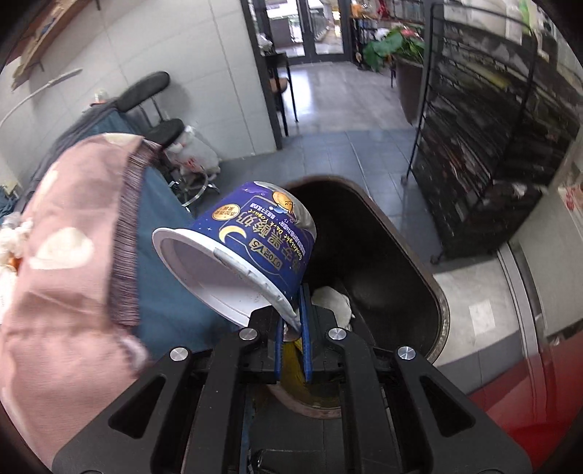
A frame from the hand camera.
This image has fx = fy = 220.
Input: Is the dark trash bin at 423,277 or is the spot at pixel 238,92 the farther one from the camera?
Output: The spot at pixel 238,92
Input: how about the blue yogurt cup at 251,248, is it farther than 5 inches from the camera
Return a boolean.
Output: False
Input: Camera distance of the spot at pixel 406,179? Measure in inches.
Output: Around 38.5 inches
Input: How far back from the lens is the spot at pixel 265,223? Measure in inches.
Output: Around 4.0 inches
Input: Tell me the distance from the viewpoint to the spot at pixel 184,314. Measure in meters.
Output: Around 0.253 meters
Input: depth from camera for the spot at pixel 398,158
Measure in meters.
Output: Around 1.110 meters
